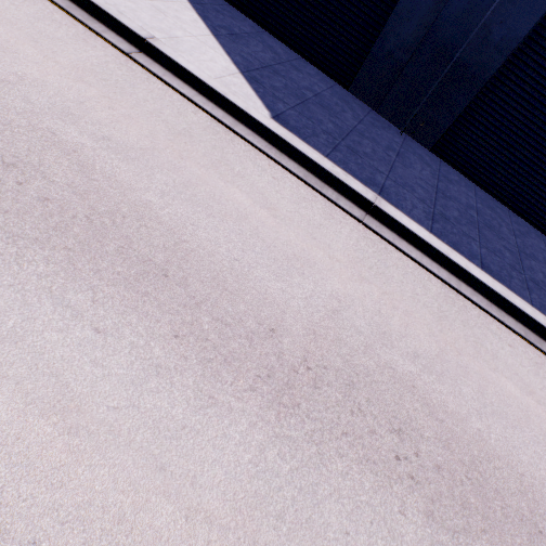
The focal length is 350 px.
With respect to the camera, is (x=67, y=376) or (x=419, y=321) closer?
(x=67, y=376)

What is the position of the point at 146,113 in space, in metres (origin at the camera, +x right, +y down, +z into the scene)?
(-1.91, -2.40, 5.57)

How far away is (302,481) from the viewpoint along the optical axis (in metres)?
2.86

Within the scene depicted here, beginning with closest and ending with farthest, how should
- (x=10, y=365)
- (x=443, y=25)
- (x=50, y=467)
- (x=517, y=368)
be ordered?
(x=50, y=467) → (x=10, y=365) → (x=517, y=368) → (x=443, y=25)

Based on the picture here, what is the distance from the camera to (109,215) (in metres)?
3.91

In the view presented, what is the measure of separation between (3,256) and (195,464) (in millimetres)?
2423

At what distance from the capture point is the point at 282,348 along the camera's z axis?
372 centimetres

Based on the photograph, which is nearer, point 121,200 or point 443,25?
point 121,200

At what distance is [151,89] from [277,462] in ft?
19.8

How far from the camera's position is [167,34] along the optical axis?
7201 millimetres

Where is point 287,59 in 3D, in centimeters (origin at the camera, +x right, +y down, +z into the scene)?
(41, -569, 986)

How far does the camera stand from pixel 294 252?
491 cm

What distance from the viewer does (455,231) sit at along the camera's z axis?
291 inches

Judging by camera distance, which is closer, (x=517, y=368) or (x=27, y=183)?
(x=27, y=183)

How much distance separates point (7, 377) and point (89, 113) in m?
3.83

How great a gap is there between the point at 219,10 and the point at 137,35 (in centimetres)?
434

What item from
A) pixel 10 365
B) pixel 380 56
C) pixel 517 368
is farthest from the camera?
pixel 380 56

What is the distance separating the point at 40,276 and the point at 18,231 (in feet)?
1.83

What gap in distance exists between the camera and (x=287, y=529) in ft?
8.41

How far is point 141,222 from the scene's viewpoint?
13.2 ft

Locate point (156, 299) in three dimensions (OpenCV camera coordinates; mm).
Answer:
(-1149, 278, 3450)

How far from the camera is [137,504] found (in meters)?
2.29

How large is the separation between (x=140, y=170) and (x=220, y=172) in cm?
121
